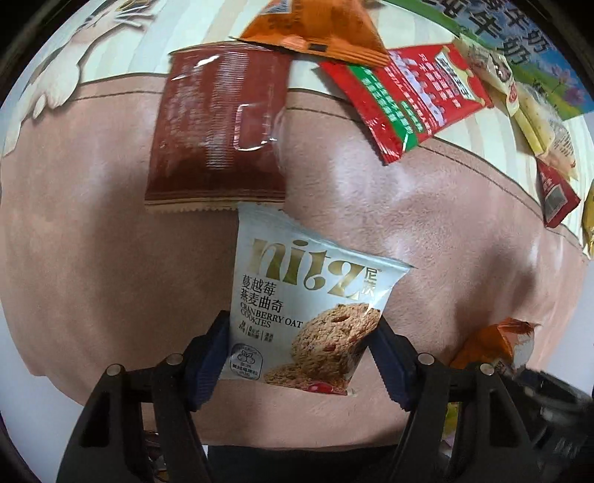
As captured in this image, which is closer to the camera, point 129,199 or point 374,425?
point 129,199

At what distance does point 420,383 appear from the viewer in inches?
2.36

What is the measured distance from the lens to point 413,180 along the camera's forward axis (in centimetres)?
12.2

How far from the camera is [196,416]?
126mm

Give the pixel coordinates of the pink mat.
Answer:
(92, 241)

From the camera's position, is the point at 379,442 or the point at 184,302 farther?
the point at 379,442

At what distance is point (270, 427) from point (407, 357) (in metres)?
0.124

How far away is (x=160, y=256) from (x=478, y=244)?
21.6cm

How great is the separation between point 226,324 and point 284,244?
44 millimetres

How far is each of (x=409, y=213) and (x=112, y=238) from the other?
0.181 m

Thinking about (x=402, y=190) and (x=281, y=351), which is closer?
(x=281, y=351)

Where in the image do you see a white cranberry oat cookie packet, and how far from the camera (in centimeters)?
(307,312), 8.9 centimeters

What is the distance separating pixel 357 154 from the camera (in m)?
0.116

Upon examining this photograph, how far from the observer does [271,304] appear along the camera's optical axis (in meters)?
0.089

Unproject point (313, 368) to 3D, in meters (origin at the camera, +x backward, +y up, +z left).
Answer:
(-0.094, -0.051, -0.006)

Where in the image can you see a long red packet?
[412, 97]

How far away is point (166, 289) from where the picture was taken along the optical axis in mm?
111

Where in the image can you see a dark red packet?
(219, 126)

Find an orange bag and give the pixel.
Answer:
(319,29)

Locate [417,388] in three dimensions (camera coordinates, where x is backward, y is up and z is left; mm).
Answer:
(-61, -45, -40)

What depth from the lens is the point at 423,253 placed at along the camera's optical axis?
0.424 feet

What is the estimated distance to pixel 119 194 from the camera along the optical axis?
10.0cm
